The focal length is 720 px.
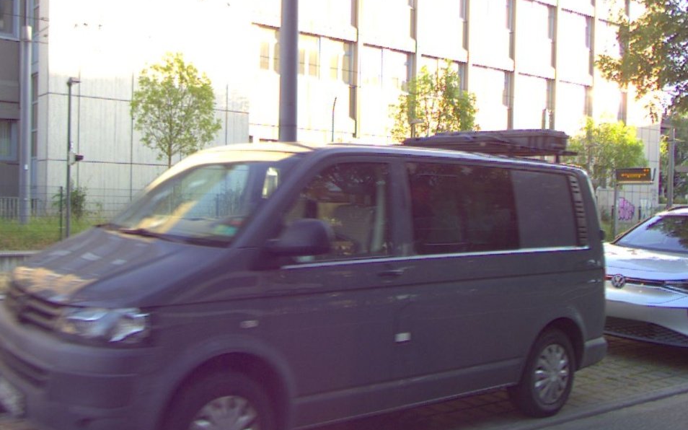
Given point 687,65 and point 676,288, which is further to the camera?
point 687,65

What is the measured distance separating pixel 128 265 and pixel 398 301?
1709 millimetres

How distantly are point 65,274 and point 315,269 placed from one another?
139 cm

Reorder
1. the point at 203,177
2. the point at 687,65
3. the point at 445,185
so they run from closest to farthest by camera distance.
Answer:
the point at 203,177, the point at 445,185, the point at 687,65

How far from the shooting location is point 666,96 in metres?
12.0

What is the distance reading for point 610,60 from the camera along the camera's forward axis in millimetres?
12647

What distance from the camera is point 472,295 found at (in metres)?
5.01

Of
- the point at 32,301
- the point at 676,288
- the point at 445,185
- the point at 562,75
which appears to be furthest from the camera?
the point at 562,75

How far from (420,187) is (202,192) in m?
1.47

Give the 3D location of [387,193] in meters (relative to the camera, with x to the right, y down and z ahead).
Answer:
(0.26, -0.13, 4.63)

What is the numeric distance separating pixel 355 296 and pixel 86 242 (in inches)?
64.9

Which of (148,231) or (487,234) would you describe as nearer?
(148,231)

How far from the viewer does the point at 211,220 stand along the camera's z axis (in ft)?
13.3

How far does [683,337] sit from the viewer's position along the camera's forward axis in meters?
7.77

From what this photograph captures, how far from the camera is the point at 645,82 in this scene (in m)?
13.0

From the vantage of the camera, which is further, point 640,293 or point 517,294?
point 640,293

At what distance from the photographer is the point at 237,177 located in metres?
4.45

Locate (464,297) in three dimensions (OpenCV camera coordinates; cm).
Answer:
(76, 52, 488)

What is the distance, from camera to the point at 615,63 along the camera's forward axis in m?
12.8

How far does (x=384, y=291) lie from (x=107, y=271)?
169cm

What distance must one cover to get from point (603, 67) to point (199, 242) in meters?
10.6

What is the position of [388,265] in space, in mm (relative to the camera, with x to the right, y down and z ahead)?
(254, 301, 4456)

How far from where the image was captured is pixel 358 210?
16.3 ft
